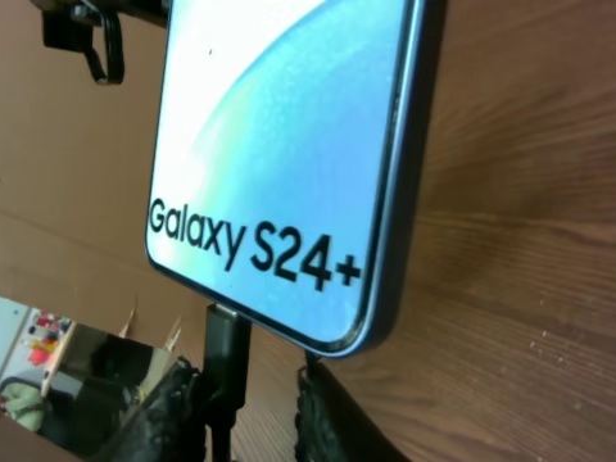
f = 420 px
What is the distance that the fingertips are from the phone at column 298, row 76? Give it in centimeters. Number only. 6.6
